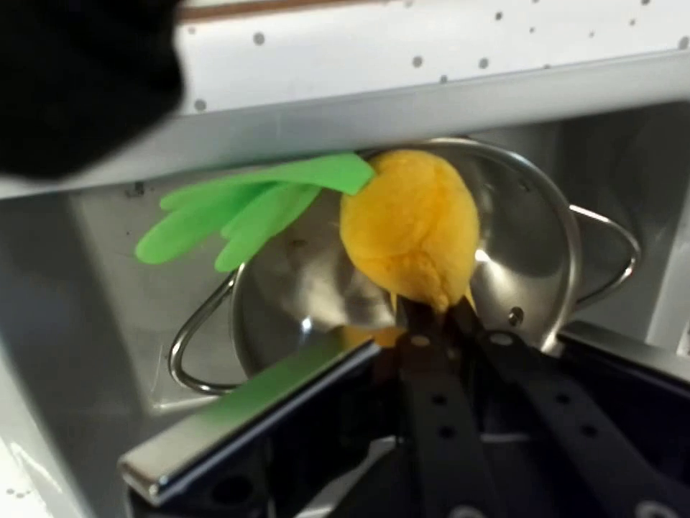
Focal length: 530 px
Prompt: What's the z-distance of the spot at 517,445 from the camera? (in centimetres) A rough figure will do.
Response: The camera is 10 cm from the spot at 517,445.

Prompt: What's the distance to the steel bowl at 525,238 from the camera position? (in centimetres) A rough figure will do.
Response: Approximately 19 cm.

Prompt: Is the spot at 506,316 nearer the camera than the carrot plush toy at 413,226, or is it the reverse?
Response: Closer: the carrot plush toy at 413,226

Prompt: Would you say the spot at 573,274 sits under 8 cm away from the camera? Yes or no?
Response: No.

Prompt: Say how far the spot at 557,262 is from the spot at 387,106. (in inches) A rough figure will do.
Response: I get 4 in.

